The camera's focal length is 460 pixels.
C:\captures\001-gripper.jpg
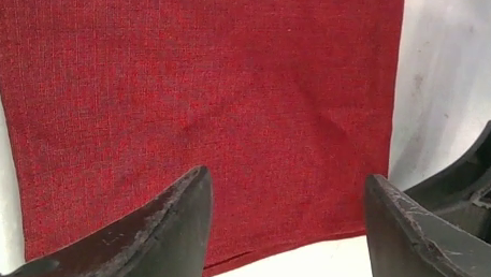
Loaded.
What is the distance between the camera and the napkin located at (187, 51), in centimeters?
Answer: 25.6
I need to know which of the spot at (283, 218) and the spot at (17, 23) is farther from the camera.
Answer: spot at (283, 218)
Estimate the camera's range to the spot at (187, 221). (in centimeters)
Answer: 11.6
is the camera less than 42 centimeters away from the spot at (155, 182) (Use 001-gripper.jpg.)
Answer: Yes
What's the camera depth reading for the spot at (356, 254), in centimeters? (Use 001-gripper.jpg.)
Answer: 39.2
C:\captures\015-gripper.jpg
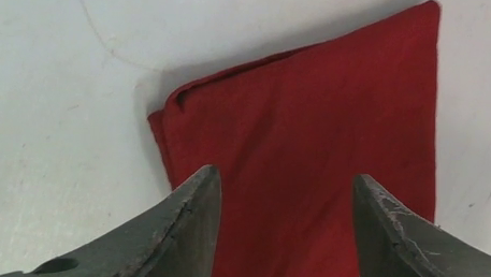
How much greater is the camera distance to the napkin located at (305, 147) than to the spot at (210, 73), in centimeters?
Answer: 5.2
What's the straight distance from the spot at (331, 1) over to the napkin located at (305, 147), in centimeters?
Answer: 10.3
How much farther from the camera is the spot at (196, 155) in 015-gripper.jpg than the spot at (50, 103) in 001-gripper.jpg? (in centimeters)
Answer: 4.0
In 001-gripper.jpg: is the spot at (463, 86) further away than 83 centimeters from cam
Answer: No
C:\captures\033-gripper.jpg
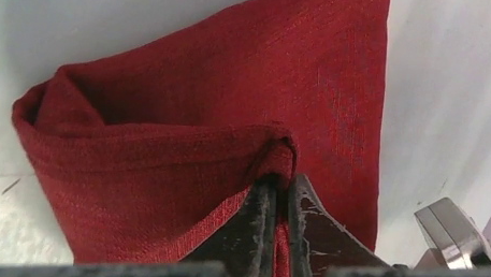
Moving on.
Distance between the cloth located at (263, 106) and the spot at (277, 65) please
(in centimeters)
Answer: 1.8
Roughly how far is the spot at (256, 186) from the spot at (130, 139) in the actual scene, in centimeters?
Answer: 3.7
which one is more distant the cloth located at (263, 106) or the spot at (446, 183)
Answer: spot at (446, 183)
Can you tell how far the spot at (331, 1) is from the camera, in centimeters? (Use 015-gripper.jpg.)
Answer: 31.0
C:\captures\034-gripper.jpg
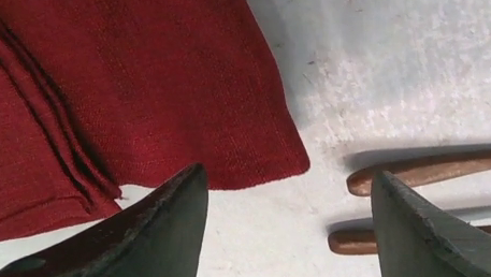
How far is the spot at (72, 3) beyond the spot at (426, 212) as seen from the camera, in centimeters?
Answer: 5.0
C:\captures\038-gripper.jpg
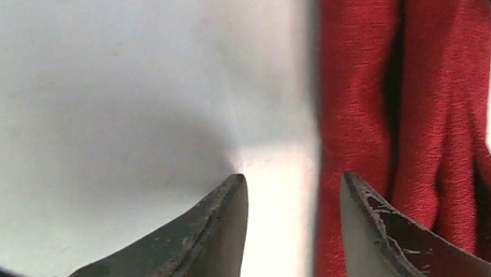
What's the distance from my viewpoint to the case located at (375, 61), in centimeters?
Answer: 14.6
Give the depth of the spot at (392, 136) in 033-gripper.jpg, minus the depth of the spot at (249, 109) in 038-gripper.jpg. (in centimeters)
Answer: 17.3
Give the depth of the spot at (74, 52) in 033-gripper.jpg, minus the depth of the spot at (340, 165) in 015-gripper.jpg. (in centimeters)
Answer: -21.7
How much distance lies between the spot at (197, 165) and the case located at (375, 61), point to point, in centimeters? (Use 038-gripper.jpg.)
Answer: 6.6
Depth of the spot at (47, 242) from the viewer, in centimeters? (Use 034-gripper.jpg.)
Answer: 23.9
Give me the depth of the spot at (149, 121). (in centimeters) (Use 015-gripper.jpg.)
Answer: 25.7
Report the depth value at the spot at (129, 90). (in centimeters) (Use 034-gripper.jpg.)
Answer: 16.8
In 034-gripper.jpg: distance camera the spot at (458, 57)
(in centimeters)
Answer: 14.7
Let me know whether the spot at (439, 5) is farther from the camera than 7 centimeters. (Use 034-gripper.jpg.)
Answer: Yes
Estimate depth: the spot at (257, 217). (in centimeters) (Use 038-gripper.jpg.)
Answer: 16.5
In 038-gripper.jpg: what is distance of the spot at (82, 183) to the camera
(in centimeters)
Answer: 12.6
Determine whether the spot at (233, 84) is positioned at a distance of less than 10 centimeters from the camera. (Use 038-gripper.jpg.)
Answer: No
